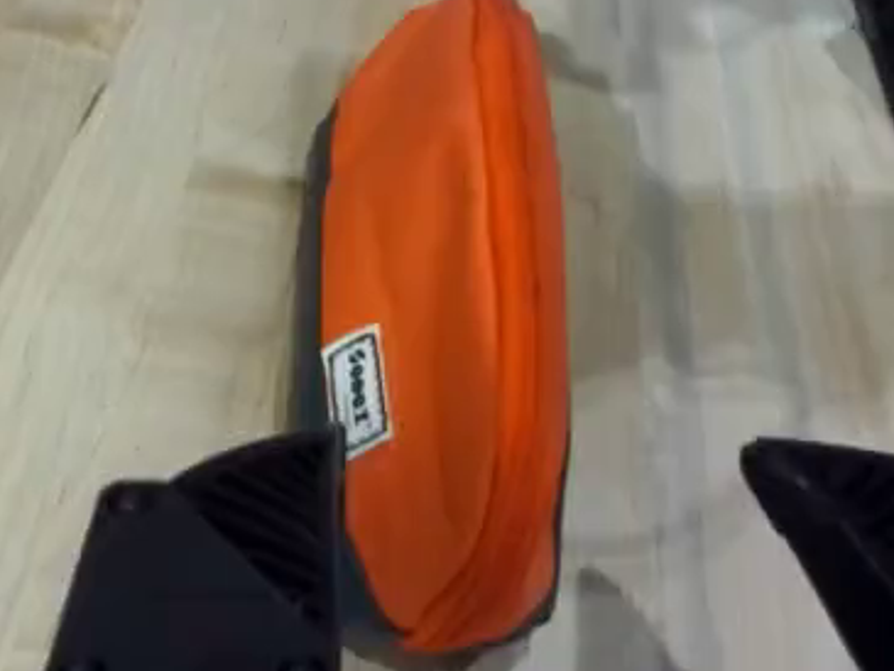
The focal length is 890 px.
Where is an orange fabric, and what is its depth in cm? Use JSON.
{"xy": [444, 255], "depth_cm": 23.1}
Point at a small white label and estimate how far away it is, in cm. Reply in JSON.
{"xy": [351, 358], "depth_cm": 25.2}
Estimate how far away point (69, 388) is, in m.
0.281
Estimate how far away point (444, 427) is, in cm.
21.9
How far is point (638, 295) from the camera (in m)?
0.355
